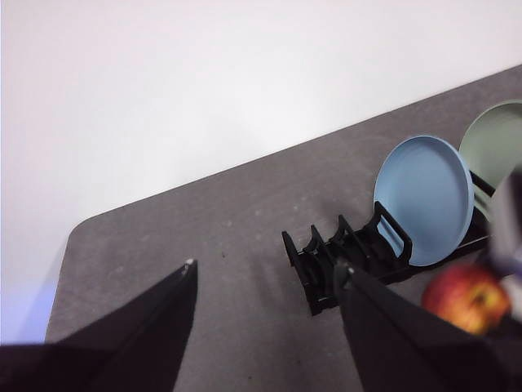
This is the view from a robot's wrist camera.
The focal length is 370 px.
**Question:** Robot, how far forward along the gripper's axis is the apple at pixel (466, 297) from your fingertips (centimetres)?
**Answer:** 20.9 cm more.

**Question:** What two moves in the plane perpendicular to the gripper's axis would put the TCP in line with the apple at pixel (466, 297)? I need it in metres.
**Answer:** Shift 0.206 m right and 0.161 m down.

